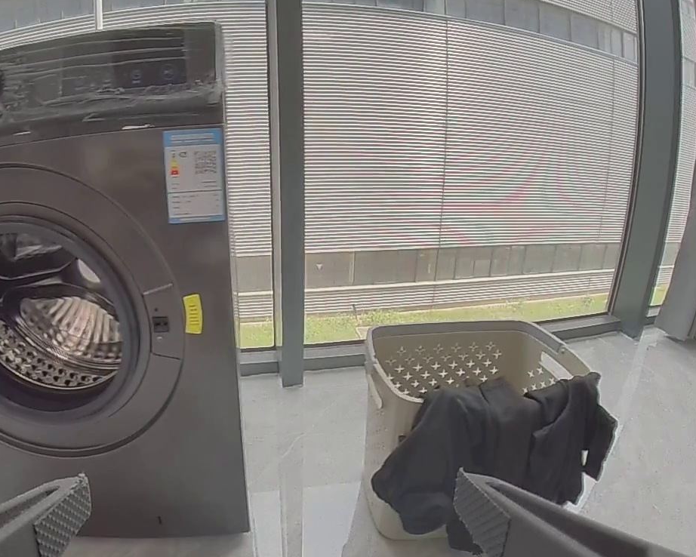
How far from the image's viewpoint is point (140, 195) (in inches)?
16.26

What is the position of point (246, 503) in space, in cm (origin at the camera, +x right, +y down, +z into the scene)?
(-16.5, 39.8, 61.4)

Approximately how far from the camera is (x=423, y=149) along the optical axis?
3.918 ft

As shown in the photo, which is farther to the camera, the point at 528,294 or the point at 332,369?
the point at 528,294

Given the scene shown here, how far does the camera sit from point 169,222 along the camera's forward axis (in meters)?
0.433

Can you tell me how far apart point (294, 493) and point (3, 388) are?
0.610m

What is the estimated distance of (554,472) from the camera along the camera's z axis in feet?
1.871

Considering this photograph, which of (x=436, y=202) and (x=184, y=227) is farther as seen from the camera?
(x=436, y=202)

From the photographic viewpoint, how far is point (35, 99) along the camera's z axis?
1.087 feet

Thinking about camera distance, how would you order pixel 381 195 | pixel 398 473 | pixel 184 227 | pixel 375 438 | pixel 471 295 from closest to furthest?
pixel 184 227 < pixel 398 473 < pixel 375 438 < pixel 381 195 < pixel 471 295

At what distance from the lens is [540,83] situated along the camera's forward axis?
1242mm

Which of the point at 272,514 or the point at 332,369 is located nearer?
the point at 272,514

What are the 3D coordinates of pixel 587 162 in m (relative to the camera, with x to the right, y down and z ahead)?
(0.931, -0.435, 1.402)

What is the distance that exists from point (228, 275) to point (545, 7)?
143.1 cm

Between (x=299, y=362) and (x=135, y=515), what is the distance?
0.654 meters

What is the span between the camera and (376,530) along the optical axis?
2.306 ft

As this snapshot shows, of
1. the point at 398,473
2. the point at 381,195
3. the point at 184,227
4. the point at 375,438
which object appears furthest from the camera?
the point at 381,195

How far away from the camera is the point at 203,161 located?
0.423m

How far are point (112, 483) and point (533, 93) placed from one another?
5.200 ft

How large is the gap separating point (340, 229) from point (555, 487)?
0.873 metres

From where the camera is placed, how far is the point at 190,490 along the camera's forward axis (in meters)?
0.571

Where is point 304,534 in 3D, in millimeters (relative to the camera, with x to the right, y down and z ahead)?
(-66, 496, 674)

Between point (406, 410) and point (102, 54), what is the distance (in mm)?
613
